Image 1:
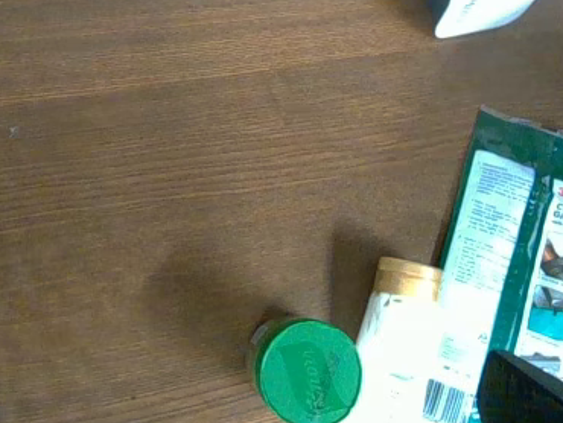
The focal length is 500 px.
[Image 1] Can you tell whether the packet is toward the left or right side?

right

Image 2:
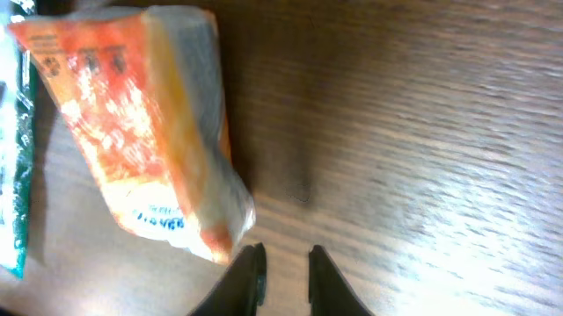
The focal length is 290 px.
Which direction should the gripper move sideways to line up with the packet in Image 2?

left

